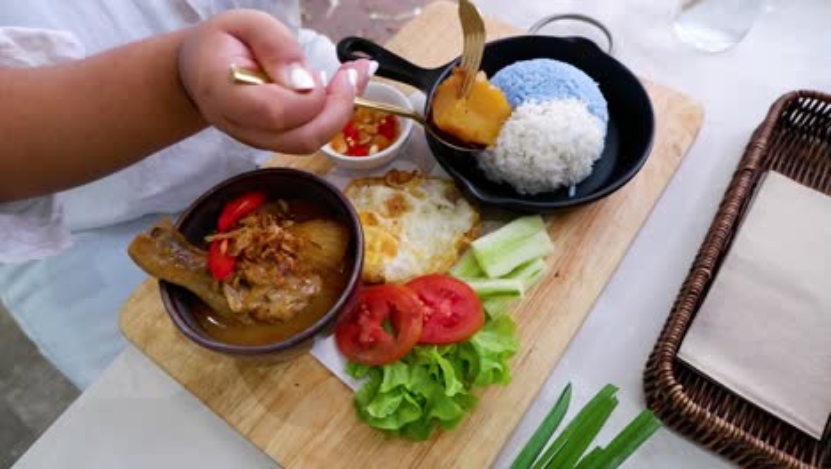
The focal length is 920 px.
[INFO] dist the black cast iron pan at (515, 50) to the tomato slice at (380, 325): 272 mm
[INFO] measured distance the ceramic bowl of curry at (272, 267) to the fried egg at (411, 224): 120 mm
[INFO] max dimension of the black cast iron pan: 258 mm
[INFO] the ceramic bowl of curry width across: 143 mm
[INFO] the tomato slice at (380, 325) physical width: 64 mm
